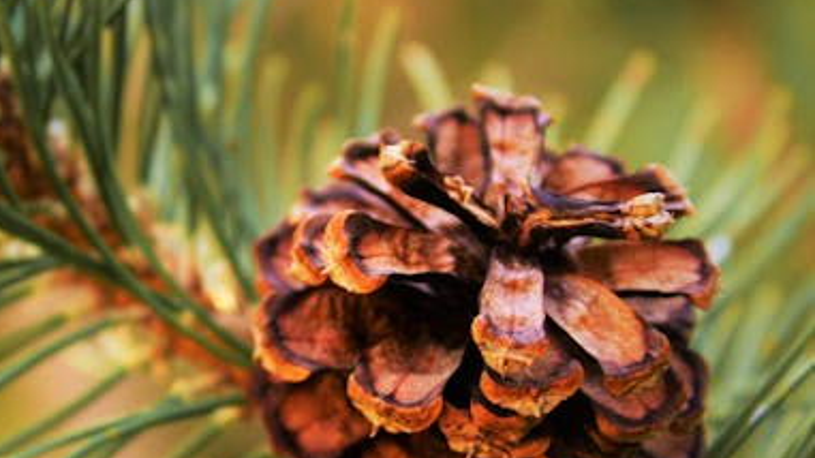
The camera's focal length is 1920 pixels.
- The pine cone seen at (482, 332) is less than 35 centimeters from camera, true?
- yep
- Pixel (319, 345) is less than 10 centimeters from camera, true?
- nope
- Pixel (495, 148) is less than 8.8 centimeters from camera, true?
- nope
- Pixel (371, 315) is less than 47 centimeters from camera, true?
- yep
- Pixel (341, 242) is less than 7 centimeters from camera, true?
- nope
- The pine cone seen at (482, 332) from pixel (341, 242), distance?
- 1.6 centimeters
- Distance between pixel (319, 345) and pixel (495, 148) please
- 2.8 centimeters
